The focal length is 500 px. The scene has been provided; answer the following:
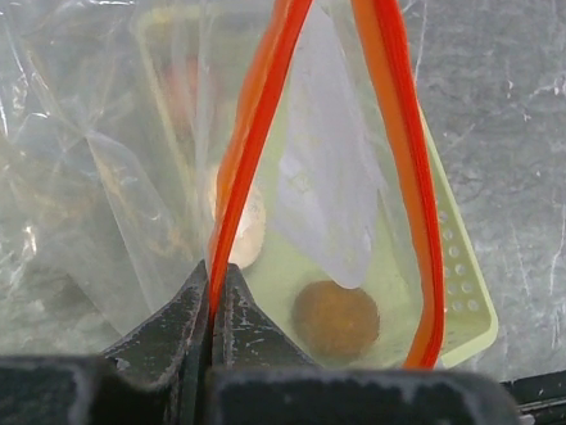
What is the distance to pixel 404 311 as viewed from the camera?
17.95 inches

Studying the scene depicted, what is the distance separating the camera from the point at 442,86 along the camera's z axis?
1.790 feet

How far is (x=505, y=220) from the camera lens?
54.5 cm

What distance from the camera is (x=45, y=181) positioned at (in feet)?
1.14

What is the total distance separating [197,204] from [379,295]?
17.6 centimetres

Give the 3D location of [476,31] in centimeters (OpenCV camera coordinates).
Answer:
(22.0, -20.7, 59.0)

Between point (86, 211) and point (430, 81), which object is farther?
point (430, 81)

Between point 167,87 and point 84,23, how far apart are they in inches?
3.20

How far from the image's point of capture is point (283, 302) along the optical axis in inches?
15.71

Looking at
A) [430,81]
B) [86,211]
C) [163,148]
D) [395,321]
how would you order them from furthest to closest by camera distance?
1. [430,81]
2. [395,321]
3. [163,148]
4. [86,211]

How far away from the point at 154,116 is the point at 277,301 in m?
0.18

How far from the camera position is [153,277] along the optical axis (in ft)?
1.21

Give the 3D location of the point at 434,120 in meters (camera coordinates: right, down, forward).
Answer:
(0.155, -0.095, 0.530)

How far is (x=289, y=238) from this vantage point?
41.9 centimetres

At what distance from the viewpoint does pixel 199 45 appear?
0.43 metres

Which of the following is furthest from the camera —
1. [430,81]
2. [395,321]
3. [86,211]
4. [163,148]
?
[430,81]

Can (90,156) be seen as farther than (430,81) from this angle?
No

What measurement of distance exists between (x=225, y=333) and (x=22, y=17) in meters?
0.37

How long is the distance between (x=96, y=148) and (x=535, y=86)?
513mm

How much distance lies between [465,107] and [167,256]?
0.36 meters

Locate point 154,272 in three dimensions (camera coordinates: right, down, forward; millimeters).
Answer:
(-96, 45, 370)

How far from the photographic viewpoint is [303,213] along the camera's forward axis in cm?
43.1

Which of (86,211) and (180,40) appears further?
(180,40)
